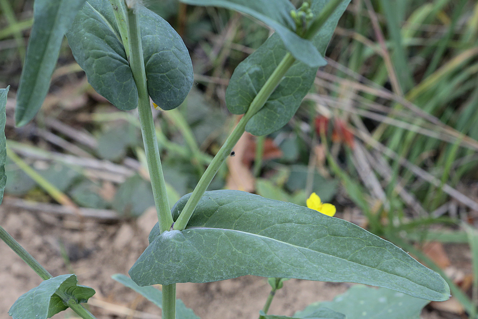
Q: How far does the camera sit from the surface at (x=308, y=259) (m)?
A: ~0.270 m
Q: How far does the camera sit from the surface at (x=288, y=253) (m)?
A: ~0.272 m
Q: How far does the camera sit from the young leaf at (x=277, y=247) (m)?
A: ~0.275 m
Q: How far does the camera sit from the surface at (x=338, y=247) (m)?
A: ~0.272 m
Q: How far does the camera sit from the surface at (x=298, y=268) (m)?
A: ~0.265 m
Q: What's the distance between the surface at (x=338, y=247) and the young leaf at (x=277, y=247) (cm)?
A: ~2.5 cm
